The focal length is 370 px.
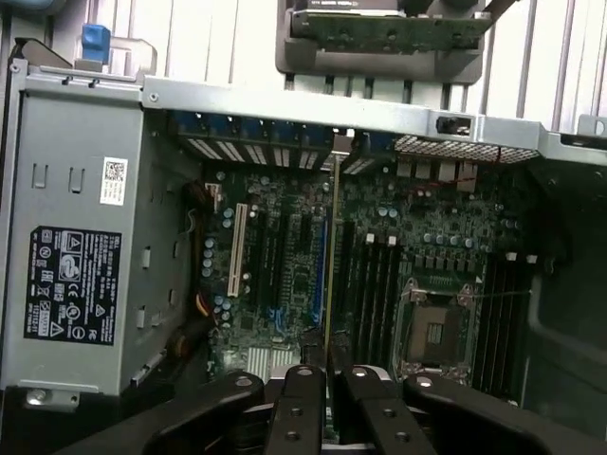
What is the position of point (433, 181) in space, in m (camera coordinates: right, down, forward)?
(0.123, -0.047, 0.349)

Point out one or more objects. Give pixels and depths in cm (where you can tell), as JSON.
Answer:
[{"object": "CPU socket", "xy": [436, 332], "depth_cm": 36.6}, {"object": "ram", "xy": [331, 266]}]

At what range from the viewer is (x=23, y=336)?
0.683 ft

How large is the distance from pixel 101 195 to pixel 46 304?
6.9 cm

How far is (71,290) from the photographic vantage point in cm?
20.9

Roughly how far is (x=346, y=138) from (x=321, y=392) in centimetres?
18.7

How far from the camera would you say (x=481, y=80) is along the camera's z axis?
0.378 meters

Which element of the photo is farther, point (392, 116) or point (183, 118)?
point (183, 118)

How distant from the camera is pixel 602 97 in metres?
0.382

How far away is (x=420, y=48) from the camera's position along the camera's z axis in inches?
13.33

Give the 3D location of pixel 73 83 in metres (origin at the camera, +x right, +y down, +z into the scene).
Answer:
(-0.124, -0.081, 0.200)

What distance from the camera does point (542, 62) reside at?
37.9 centimetres

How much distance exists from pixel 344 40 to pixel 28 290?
1.000 ft

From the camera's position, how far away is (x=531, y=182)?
0.368 m

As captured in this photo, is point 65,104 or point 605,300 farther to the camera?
point 605,300

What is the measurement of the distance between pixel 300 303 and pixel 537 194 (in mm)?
259

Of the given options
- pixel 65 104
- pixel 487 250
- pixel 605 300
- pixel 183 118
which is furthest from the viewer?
pixel 487 250

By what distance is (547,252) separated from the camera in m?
0.352
